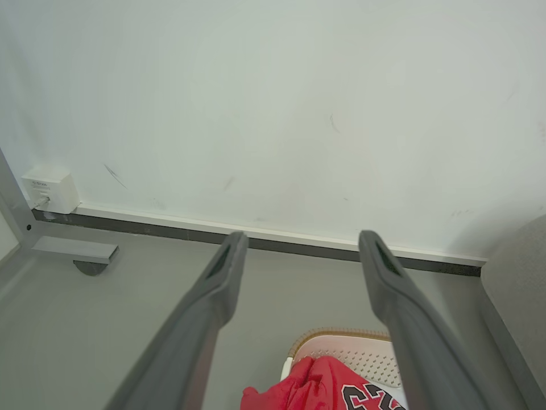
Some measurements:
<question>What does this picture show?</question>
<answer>A gripper's two grey fingers point over a grey floor beside a white wall, with a pale perforated basket holding red clothing below.</answer>
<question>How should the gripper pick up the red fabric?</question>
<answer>Pinch a raised fold and lift gently.</answer>
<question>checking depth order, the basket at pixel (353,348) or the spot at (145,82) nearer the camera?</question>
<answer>The basket at pixel (353,348)</answer>
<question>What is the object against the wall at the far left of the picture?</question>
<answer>It is a small white box that looks like an electrical socket or plug.</answer>
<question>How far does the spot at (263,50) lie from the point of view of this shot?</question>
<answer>20.2 in</answer>
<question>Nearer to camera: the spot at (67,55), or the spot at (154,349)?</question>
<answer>The spot at (154,349)</answer>
